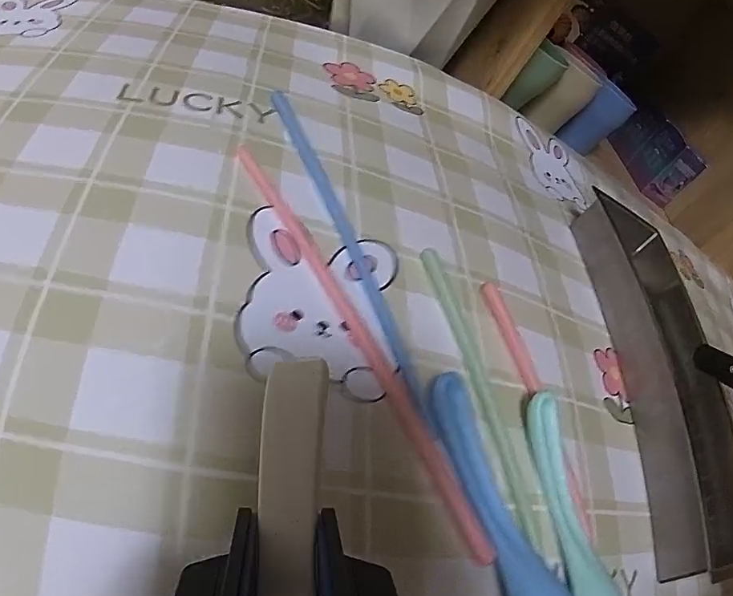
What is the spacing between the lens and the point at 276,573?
9.9 cm

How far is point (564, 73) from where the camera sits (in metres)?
0.478

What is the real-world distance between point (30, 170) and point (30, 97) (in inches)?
2.74

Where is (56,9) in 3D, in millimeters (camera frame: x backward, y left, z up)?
(-284, 222, 245)

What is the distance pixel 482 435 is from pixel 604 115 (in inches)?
19.79

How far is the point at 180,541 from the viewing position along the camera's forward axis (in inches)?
5.16

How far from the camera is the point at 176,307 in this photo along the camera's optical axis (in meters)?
0.180

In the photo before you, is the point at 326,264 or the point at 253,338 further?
the point at 326,264

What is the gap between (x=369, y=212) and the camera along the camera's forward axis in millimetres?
264

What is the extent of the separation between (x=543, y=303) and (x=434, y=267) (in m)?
0.086

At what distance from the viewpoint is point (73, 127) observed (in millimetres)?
214

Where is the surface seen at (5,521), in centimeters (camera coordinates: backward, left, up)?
(-10.8, 10.8, -6.4)

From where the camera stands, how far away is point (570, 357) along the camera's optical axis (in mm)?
279

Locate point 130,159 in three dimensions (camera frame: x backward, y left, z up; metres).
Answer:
(-0.216, 0.111, 0.072)

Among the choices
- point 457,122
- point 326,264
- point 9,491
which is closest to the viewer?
point 9,491

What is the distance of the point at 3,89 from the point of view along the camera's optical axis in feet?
0.694

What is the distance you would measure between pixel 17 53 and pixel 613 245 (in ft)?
1.390

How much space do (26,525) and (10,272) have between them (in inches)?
3.90

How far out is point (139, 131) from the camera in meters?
0.229

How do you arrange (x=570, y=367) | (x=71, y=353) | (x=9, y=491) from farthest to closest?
(x=570, y=367) > (x=71, y=353) > (x=9, y=491)

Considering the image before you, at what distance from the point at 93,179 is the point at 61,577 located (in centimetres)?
17.1

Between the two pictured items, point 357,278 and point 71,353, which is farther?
point 357,278

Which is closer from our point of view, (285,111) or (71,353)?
(71,353)
